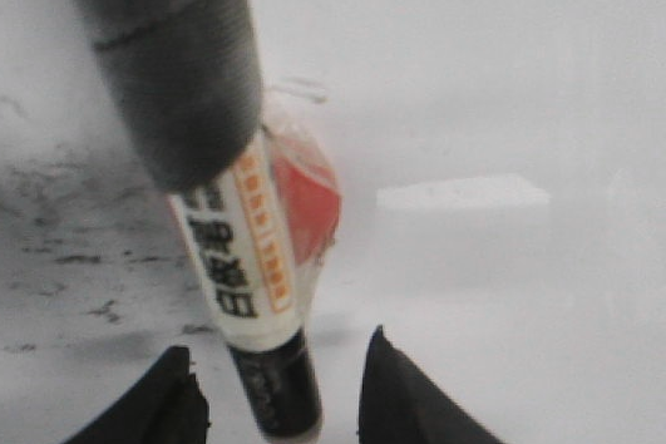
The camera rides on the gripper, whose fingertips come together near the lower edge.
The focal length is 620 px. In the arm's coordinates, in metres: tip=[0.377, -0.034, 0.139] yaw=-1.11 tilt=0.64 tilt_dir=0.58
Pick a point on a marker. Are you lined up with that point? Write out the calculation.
Marker: at (232, 222)
Spot straight below the gripper: (284, 428)
Error right in the picture ≈ -0.005 m
Error up in the picture ≈ 0.027 m
Picture right, in the arm's axes = (cos(yaw), sin(yaw)) = (cos(-1.11), sin(-1.11)) = (0.445, -0.896)
Picture up, in the arm's axes = (-sin(yaw), cos(yaw)) = (0.896, 0.445)
Move = error right · picture right + error up · picture up = -0.005 · (0.445, -0.896) + 0.027 · (0.896, 0.445) = (0.022, 0.016) m
New position = tip + move = (0.377, -0.034) + (0.022, 0.016) = (0.399, -0.018) m
Length of the move = √(0.022² + 0.016²) = 0.027 m
Lined up (within 0.02 m)? 0.027 ≥ 0.02, so no
